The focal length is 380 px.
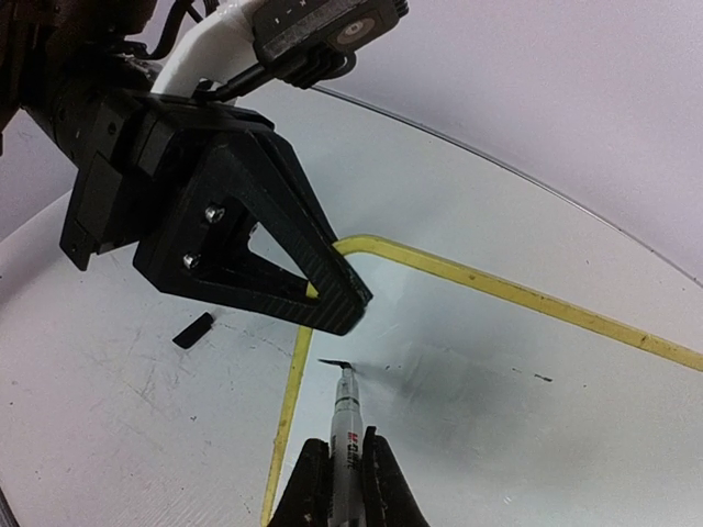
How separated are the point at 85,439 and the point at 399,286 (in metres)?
0.31

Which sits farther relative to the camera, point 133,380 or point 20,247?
point 20,247

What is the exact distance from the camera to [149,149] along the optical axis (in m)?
0.10

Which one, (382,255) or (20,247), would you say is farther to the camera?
(20,247)

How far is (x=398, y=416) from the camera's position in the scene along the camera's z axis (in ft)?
0.48

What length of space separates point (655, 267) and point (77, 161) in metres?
0.60

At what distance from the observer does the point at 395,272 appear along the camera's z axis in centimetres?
13.6

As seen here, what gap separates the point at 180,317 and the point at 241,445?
0.14 m

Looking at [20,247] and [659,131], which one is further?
[20,247]

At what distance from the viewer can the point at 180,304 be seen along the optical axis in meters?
0.35

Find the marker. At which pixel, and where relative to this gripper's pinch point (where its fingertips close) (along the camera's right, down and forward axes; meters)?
(348, 412), offset (-0.001, -0.005, 0.018)

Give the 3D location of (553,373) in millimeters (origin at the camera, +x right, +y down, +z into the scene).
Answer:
(77, 40, 121)

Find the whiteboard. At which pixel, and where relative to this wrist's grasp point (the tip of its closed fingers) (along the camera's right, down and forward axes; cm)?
[494, 374], offset (5.4, -1.0, 3.6)

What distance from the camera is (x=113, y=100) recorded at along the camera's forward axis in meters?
0.09

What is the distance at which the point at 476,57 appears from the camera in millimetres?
471

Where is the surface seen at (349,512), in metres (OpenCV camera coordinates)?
(0.001, 0.053, 0.069)

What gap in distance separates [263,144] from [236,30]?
44mm

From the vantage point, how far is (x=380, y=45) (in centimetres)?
56.2

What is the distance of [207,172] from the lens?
116 millimetres
